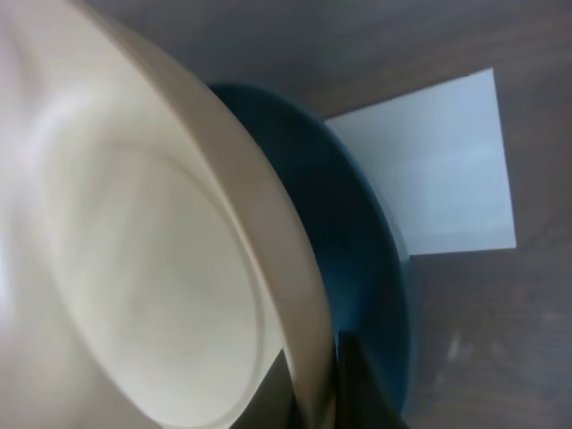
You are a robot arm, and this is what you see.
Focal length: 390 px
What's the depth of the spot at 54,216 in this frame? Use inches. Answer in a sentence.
I'd estimate 5.7 inches.
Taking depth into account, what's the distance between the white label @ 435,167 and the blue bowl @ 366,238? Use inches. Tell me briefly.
~1.7 inches
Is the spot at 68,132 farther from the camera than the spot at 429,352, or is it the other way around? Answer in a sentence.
The spot at 429,352 is further away.
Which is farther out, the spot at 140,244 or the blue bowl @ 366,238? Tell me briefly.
Farther: the blue bowl @ 366,238
